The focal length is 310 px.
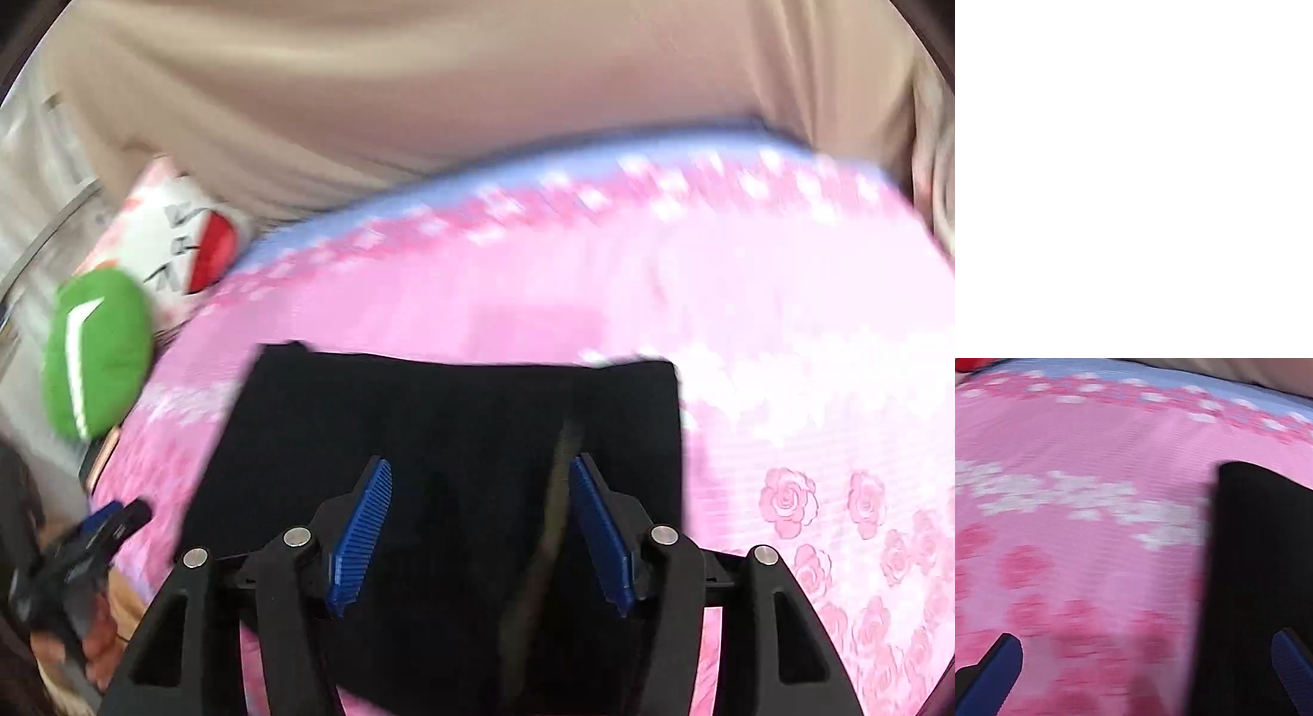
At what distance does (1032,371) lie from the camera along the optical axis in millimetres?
514

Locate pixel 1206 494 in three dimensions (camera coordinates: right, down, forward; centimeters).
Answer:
(7.0, -4.1, 28.8)

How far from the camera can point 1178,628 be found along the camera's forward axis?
193mm

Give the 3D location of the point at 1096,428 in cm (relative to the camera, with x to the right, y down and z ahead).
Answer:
(-4.8, -13.6, 36.4)

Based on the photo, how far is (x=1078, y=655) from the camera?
17.7 centimetres

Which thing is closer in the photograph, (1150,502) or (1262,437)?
(1150,502)

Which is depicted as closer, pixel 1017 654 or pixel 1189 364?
pixel 1017 654

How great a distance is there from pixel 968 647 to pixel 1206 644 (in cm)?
15.3

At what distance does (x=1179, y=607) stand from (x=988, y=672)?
0.470 ft

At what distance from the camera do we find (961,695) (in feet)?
0.23

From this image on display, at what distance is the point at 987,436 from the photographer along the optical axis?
345 millimetres

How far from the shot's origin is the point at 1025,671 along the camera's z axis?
6.53 inches

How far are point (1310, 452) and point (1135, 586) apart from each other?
0.34 metres

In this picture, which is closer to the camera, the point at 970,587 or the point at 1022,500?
the point at 970,587

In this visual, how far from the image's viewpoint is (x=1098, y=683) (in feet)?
0.54

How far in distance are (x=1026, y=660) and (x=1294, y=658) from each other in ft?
0.50

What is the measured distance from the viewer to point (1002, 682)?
0.09m

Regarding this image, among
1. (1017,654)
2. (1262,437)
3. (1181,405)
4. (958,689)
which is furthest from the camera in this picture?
(1181,405)

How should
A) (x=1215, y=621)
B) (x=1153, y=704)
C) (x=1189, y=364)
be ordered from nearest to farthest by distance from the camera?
(x=1153, y=704) < (x=1215, y=621) < (x=1189, y=364)

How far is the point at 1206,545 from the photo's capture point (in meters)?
0.24

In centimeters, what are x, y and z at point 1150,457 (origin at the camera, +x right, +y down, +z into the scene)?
(1.8, -8.7, 32.6)

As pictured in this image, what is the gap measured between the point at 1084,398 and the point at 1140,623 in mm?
362

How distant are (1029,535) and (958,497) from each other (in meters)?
0.10
